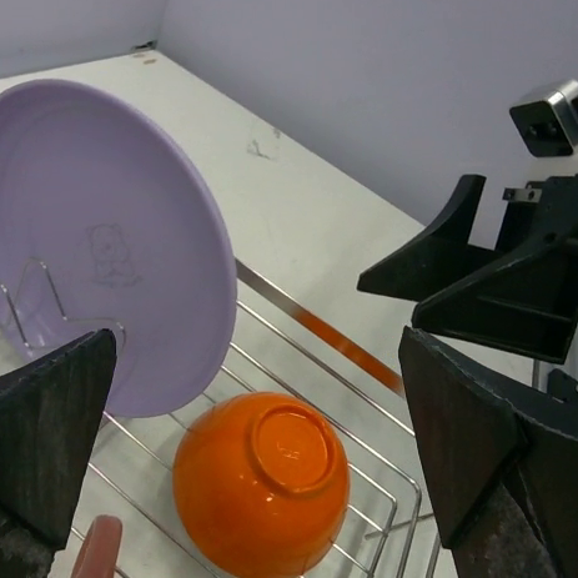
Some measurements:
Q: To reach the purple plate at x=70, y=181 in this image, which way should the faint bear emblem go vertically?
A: Up.
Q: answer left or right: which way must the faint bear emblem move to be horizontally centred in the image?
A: Right.
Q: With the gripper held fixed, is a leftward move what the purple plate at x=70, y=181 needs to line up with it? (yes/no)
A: No.
